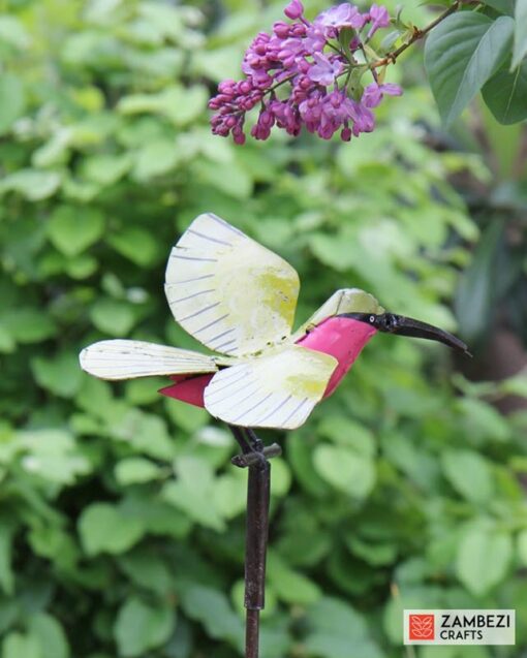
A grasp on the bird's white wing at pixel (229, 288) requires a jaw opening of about 75 mm.
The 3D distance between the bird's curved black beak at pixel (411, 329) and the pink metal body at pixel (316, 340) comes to 62 mm.
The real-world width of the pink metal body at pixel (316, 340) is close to 37 mm.
